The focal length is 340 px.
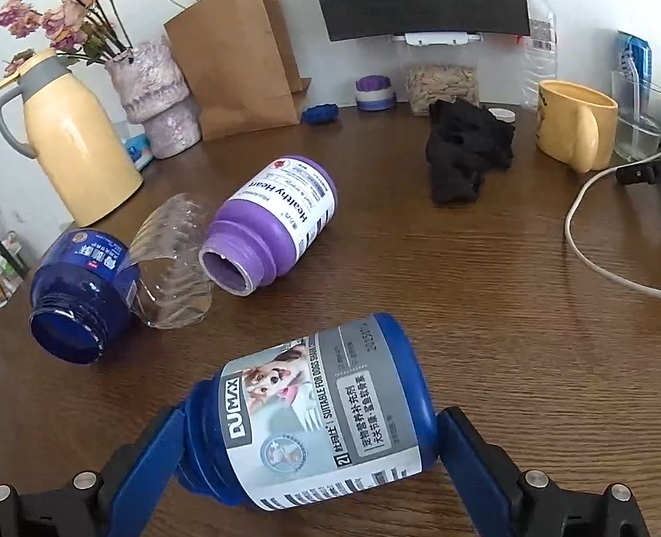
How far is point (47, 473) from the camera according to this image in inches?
5.77

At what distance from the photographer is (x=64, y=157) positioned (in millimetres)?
373

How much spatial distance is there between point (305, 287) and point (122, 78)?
54.1 centimetres

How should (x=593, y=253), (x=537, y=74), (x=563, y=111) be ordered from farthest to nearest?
1. (x=537, y=74)
2. (x=563, y=111)
3. (x=593, y=253)

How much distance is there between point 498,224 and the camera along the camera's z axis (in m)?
0.232

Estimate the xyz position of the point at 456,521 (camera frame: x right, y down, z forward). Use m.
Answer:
(0.054, 0.101, 0.104)

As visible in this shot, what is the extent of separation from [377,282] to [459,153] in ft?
0.464

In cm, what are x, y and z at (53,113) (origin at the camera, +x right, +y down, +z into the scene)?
(-39.1, -24.6, 33.4)

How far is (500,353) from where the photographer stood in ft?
0.521

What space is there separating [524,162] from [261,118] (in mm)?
398

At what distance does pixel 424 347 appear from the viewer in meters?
0.172

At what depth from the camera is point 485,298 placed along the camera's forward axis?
0.187 m

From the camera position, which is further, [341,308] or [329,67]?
[329,67]

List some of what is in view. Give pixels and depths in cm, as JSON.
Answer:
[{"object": "yellow mug", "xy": [574, 122], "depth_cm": 23.9}, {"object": "black cloth", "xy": [465, 154], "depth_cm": 26.2}]

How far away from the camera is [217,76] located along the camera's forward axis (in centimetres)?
48.8

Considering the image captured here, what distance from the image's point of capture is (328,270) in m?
0.233

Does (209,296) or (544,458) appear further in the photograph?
(209,296)

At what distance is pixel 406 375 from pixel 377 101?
1.552 feet
